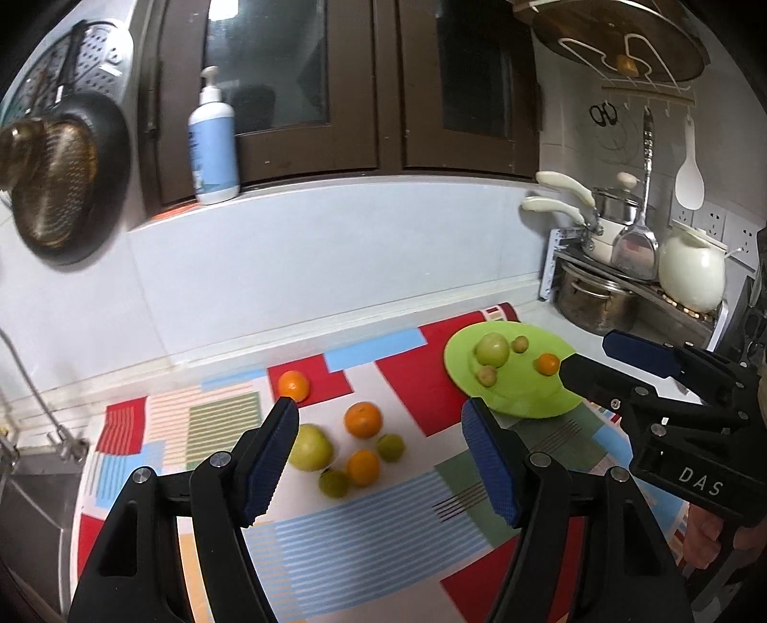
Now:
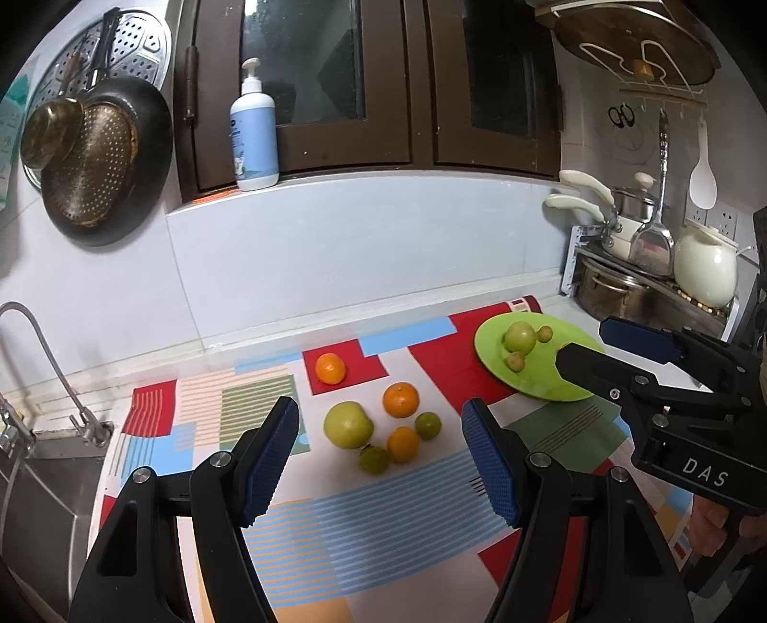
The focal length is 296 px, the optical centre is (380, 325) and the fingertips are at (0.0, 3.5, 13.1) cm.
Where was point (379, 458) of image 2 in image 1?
[338, 482]
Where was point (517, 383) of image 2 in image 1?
[487, 400]
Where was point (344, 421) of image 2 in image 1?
[302, 444]
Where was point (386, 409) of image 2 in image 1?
[348, 430]
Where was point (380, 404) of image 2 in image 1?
[342, 425]
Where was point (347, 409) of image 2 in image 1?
[305, 432]
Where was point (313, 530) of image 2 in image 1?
[276, 553]
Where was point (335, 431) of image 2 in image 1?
[295, 453]
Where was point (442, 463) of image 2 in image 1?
[407, 485]
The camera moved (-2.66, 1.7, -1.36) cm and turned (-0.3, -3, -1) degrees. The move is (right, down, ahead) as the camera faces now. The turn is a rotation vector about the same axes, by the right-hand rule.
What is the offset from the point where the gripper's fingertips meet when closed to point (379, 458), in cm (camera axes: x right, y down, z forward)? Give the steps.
Match in image 1: (338, 482)
Lens distortion: too large to triangulate
Estimated depth: about 25.8 cm
Right of the camera: about -0.1 cm
Down from the camera: about 12.5 cm
Offset = (right, down, depth) - fingertips = (-0.1, 12.5, 25.8) - (0.0, 3.5, 13.1) = (-0.1, 9.0, 12.7) cm
Between the fingers? no
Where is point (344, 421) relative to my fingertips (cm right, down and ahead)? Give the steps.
Match in image 1: (302, 444)
Lens distortion: too large to triangulate
Estimated depth: about 27.5 cm
Right of the camera: about -3.5 cm
Down from the camera: about 9.3 cm
Offset = (right, down, depth) - fingertips = (-3.5, 9.3, 27.5) - (0.0, 3.5, 13.1) = (-3.5, 5.8, 14.4) cm
Between the fingers? no
